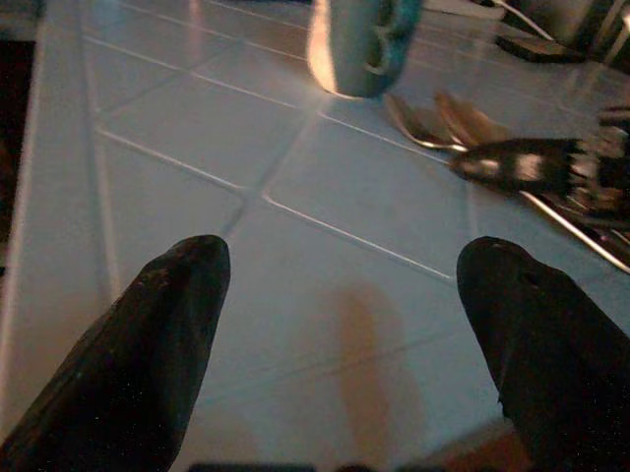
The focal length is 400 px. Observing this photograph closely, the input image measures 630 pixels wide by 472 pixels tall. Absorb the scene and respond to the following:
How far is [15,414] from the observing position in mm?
98

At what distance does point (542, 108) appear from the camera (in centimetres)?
35.6

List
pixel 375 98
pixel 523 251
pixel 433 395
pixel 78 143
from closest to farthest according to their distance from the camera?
pixel 523 251, pixel 433 395, pixel 78 143, pixel 375 98

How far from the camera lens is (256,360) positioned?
12.1 cm

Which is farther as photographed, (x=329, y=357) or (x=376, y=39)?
(x=376, y=39)

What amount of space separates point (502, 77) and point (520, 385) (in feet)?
1.389

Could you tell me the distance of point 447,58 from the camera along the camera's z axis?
0.427m

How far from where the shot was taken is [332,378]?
122 mm

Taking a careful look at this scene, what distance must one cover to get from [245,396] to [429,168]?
17.2cm

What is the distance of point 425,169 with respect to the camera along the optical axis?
0.233 meters

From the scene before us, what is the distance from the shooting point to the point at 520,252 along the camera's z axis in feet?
0.284

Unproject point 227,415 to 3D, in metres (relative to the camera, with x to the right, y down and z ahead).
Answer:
(-0.024, 0.048, 0.106)

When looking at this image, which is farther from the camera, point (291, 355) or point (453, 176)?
point (453, 176)

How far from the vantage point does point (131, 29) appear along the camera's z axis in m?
0.314

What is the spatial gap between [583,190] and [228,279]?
0.174m

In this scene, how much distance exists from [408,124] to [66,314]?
0.735 feet

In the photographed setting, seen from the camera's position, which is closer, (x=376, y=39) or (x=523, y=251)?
(x=523, y=251)

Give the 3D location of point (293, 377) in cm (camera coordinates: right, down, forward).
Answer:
(-0.7, 4.2, 11.9)

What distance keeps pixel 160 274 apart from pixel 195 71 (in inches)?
9.55

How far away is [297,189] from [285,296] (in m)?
0.069

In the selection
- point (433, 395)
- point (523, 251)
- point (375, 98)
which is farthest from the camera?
point (375, 98)

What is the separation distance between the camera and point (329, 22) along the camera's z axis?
25.6cm

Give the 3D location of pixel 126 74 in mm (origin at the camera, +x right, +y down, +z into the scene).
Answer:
(-121, -102, 252)
